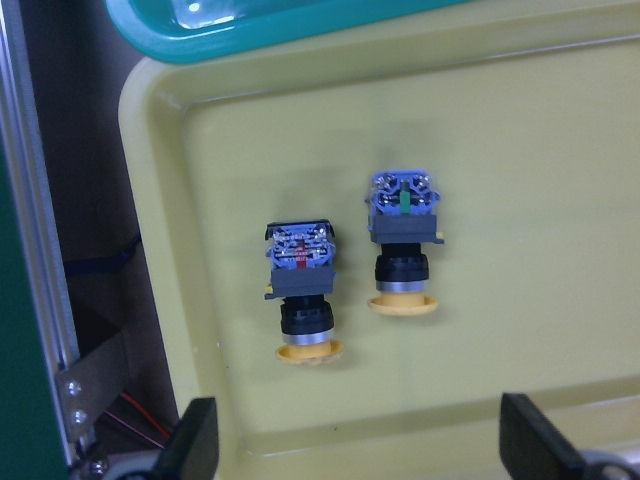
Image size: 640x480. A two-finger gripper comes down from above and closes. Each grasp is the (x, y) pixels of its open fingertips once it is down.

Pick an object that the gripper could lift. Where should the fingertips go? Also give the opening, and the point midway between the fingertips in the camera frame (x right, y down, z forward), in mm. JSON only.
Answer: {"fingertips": [[347, 238], [457, 238]], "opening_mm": 62, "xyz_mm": [44, 1, 263]}

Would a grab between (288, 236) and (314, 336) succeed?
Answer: No

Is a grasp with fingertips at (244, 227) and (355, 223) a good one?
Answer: Yes

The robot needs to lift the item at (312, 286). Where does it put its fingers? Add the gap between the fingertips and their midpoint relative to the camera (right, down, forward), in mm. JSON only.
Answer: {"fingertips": [[249, 292], [354, 281]], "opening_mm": 60, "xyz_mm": [-14, 29, 265]}

